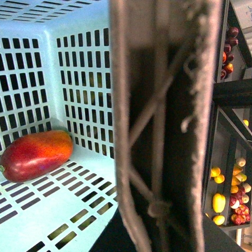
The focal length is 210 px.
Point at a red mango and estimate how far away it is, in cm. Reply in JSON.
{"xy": [35, 156], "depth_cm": 28.1}
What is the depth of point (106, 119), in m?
0.286
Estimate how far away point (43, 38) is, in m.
0.298
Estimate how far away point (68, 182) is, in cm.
29.8
